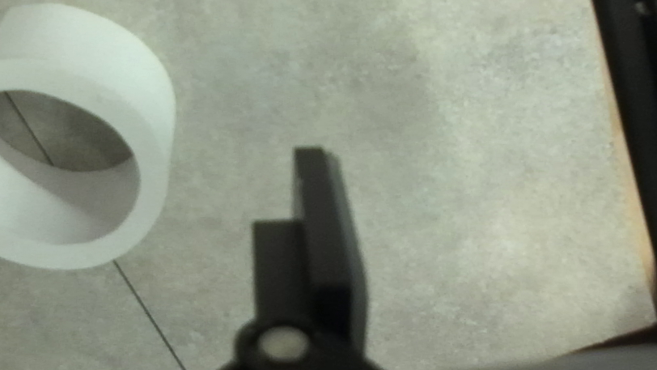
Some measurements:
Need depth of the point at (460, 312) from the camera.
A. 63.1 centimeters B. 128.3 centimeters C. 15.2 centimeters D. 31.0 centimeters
D.
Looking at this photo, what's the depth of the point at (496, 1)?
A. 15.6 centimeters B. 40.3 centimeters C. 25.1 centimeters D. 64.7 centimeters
C.
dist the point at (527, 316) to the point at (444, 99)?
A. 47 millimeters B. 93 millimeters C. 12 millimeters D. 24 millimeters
B.
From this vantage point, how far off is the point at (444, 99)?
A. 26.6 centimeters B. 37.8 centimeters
A.
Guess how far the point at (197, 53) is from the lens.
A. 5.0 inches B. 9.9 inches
B.
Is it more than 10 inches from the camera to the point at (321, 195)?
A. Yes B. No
B.
